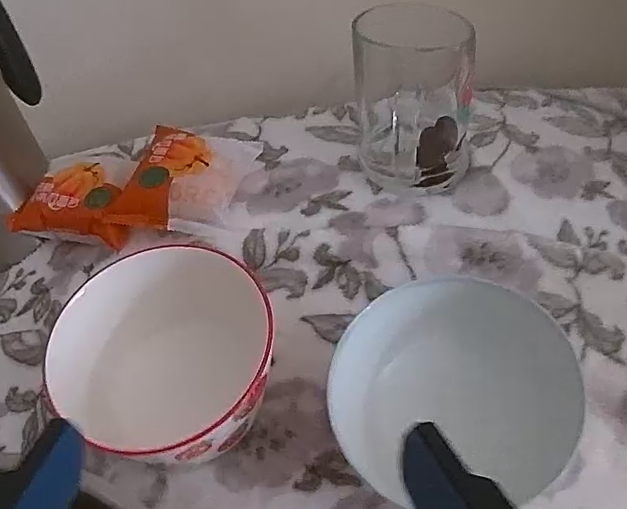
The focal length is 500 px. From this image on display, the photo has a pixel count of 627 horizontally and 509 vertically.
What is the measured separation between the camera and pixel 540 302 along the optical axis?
0.275m

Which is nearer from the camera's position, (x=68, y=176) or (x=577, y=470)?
(x=577, y=470)

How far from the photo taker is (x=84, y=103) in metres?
0.427

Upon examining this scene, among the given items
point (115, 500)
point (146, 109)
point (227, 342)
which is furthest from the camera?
point (146, 109)

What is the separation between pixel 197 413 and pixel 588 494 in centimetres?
21.1

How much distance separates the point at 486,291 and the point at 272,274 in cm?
13.5

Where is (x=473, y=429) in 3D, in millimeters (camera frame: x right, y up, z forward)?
(79, -82, 218)

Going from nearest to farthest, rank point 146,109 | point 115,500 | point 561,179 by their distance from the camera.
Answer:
point 115,500, point 561,179, point 146,109

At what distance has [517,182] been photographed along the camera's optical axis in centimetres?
34.5

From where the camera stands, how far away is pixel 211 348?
272mm

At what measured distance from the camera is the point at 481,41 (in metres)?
0.432

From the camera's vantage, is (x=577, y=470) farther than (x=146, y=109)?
No

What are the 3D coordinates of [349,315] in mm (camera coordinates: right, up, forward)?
(21, -35, 282)

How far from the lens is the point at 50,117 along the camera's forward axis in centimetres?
42.9

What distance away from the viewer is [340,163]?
1.230 ft

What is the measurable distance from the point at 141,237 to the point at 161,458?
195 millimetres

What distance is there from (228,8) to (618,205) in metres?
0.354

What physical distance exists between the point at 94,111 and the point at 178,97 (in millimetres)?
85

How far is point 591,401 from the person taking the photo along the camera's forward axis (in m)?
0.230

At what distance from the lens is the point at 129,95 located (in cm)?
43.3

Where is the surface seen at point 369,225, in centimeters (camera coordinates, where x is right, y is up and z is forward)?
(3.7, 1.9, 32.4)

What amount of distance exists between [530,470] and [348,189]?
0.756 feet

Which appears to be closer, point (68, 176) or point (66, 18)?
point (68, 176)
